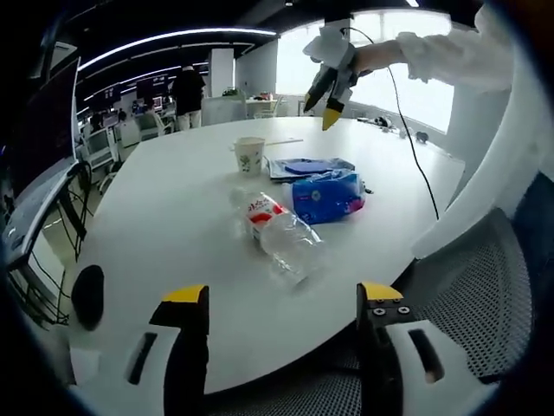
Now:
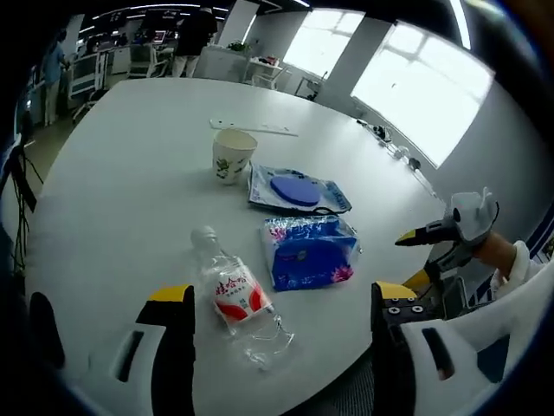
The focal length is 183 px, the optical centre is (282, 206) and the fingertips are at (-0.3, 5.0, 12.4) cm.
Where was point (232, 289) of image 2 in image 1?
[259, 205]
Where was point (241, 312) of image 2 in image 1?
[267, 216]
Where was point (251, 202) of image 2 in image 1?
[272, 179]
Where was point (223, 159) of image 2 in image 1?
[244, 155]
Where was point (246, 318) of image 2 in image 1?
[272, 219]
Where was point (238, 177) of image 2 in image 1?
[259, 168]
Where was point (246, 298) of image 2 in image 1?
[270, 208]
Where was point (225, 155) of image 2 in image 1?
[244, 152]
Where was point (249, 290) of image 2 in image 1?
[272, 204]
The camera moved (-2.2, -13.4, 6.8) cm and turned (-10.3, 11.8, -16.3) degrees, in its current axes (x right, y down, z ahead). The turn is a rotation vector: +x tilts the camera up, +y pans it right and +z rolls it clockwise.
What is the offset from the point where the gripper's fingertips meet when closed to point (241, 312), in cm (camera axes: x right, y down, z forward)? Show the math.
Same point in image 1: (267, 216)
Lens distortion: too large to triangulate
Depth by eye ≈ 14.2 cm
Right of the camera ≈ -3.7 cm
Down from the camera ≈ 9.5 cm
From the fingertips = (right, down, depth) - fingertips = (-3.7, 9.5, 14.2) - (-0.3, 5.0, 12.4) = (-3.4, 4.5, 1.8) cm
Is that point where the fingertips would close? no
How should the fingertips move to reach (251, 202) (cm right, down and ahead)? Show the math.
Same point in image 1: (272, 179)
Lens distortion: small
Corrected for the turn = (272, 179) rotated by (10.3, -11.8, 16.3) degrees = (246, 136)
Parallax in y = 136 - 202 = -66 px
Pixels from centre = 136 - 206 = -70 px
Depth = (focal length * move down - pixels from centre * move ahead) / parallax = (183 * (-13.4) - (-70) * 6.8) / (-66) = (-2452.2 - (-476)) / (-66) = -1976.2 / (-66) = 29.9 cm
Right of the camera = (x - centre x) * depth / focal length = (251 - 282) * 29.9 / 183 = -5.1 cm
Down from the camera = (y - centre y) * depth / focal length = (202 - 206) * 29.9 / 183 = -0.7 cm
From the fingertips = (right, down, depth) - fingertips = (-5.1, -0.7, 29.9) - (-0.3, 5.0, 12.4) = (-4.8, -5.7, 17.5) cm
Is that point where the fingertips would close? no
